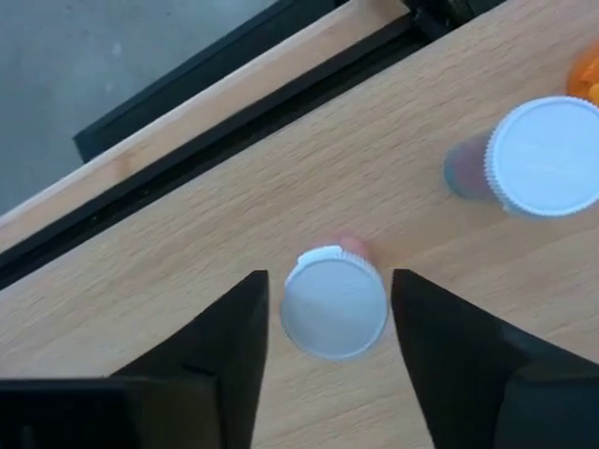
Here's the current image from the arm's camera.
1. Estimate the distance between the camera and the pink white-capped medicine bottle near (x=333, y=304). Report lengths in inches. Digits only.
3.9
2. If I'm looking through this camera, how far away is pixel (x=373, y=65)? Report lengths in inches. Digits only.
7.0
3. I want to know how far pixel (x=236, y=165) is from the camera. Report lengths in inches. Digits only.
6.4
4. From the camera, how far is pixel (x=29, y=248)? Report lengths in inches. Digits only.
8.4
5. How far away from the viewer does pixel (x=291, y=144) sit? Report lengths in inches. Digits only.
6.2
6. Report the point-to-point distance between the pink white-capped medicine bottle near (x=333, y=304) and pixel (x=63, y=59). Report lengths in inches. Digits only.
50.6
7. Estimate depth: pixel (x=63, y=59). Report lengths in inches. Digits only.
43.4
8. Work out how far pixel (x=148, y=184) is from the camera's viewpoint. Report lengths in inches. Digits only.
8.0
